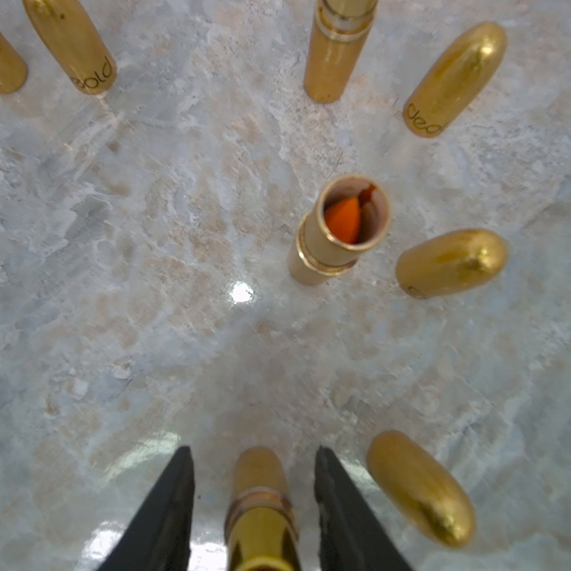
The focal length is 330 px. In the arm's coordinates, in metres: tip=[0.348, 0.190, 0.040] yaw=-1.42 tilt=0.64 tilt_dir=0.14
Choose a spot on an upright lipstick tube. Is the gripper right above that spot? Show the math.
Upright lipstick tube: at (260, 491)
Spot straight below the gripper: (261, 464)
Offset right in the picture: about -0.001 m
Offset up in the picture: about -0.004 m
Picture right, in the arm's axes = (cos(yaw), sin(yaw)) = (cos(-1.42), sin(-1.42)) = (0.150, -0.989)
Picture up, in the arm's axes = (-sin(yaw), cos(yaw)) = (0.989, 0.150)
Move = offset right * picture right + offset up * picture up = -0.001 * (0.150, -0.989) + (-0.004) * (0.989, 0.150) = (-0.004, 0.000) m
New position = tip + move = (0.348, 0.190) + (-0.004, 0.000) = (0.344, 0.190) m
Distance to move = sqrt((-0.004)^2 + 0.000^2) = 0.004 m
Lined up (within 0.02 m)? 0.004 < 0.02, so yes
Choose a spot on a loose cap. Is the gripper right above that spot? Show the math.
Loose cap: at (420, 486)
Spot straight below the gripper: (261, 464)
Offset right in the picture: about 0.045 m
Offset up in the picture: about -0.005 m
Picture right, in the arm's axes = (cos(yaw), sin(yaw)) = (cos(-1.42), sin(-1.42)) = (0.150, -0.989)
Picture up, in the arm's axes = (-sin(yaw), cos(yaw)) = (0.989, 0.150)
Move = offset right * picture right + offset up * picture up = 0.045 * (0.150, -0.989) + (-0.005) * (0.989, 0.150) = (0.002, -0.045) m
New position = tip + move = (0.348, 0.190) + (0.002, -0.045) = (0.350, 0.145) m
Distance to move = sqrt(0.002^2 + (-0.045)^2) = 0.045 m
Lined up (within 0.02 m)? 0.045 >= 0.02, so no
